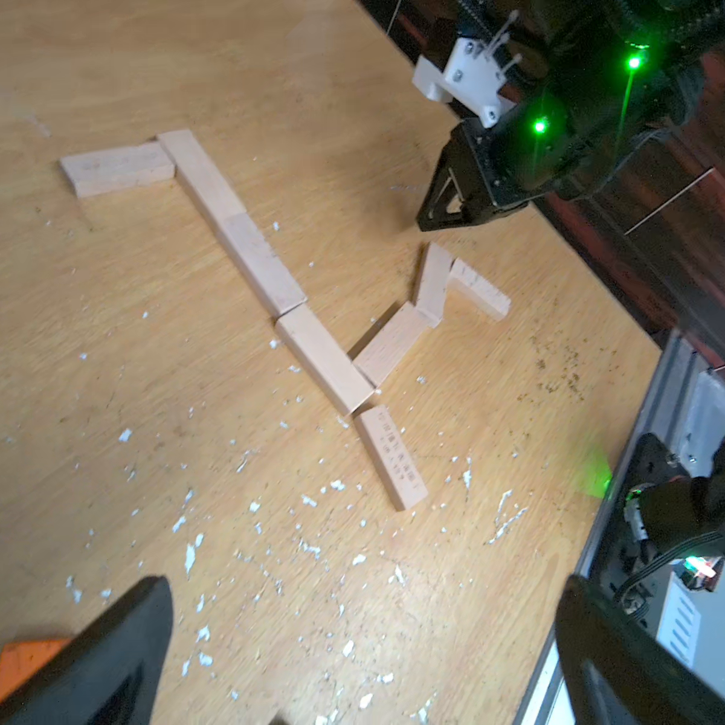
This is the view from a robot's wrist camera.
Moving straight along its axis, the tool tip reaches the level of the pale block seen at (379, 434) after 20 cm.
Aligning the TCP with the pale block seen at (379, 434) requires a shift to the right.
